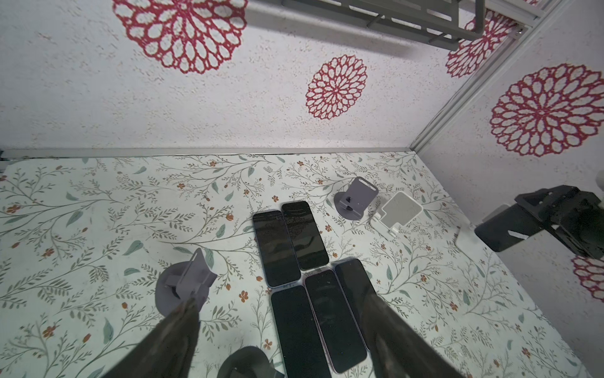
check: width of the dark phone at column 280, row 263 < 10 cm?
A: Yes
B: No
A: Yes
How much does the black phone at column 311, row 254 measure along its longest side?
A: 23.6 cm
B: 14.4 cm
B: 14.4 cm
